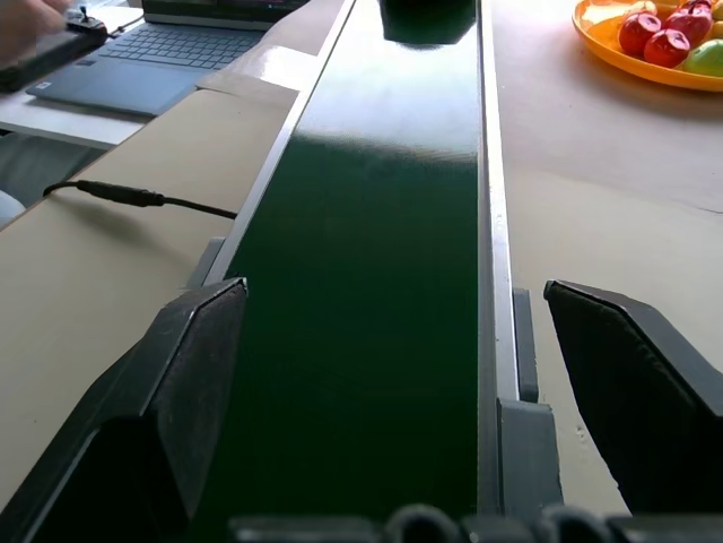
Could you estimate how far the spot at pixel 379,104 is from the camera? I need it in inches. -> approximately 7.7 inches
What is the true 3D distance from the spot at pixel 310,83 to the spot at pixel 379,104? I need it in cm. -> approximately 4.2 centimetres
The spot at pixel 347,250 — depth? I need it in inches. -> approximately 5.7 inches
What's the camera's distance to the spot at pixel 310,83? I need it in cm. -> approximately 21.6 centimetres
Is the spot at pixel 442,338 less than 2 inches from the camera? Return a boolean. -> false
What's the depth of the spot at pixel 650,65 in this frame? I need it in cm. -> approximately 31.9 centimetres
